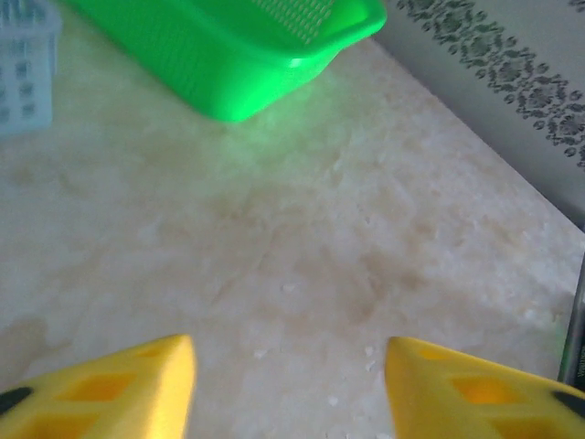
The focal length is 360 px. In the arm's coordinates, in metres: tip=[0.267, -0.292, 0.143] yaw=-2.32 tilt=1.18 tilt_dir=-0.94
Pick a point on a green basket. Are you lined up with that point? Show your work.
Green basket: pixel (230, 55)
Going straight down, the gripper lands at: (185, 429)
Error right in the image ≈ -0.026 m (measured parallel to the ground, though from here the point appears right of the landing spot)
Error up in the image ≈ 0.213 m
Image right, in the arm's axes = (cos(yaw), sin(yaw)) = (cos(-2.32), sin(-2.32)) = (-0.681, -0.732)
Image up, in the arm's axes = (-sin(yaw), cos(yaw)) = (0.732, -0.681)
Move = error right × image right + error up × image up = -0.026 × (-0.681, -0.732) + 0.213 × (0.732, -0.681) = (0.174, -0.126) m
Goal = tip + move = (0.267, -0.292) + (0.174, -0.126) = (0.441, -0.418) m
Distance to move = √(0.174² + (-0.126)²) = 0.215 m
Lined up (within 0.02 m)? 0.215 ≥ 0.02, so no
